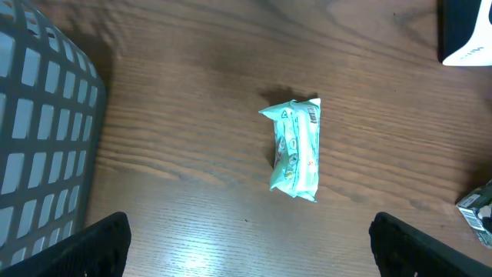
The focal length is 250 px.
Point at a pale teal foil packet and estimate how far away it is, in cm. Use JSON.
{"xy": [294, 115], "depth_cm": 28.3}
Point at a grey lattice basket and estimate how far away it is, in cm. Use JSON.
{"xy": [51, 87], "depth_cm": 18.8}
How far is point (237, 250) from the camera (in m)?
0.312
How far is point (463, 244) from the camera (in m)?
0.327
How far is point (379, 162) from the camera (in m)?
0.327
